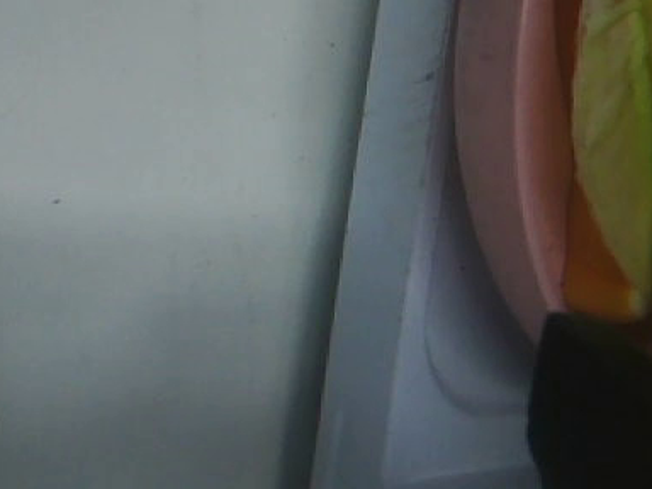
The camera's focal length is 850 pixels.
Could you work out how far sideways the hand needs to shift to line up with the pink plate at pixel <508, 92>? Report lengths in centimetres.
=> right: 6.1 cm
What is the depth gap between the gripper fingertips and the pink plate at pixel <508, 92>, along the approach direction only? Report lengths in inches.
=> roughly 3.7 in
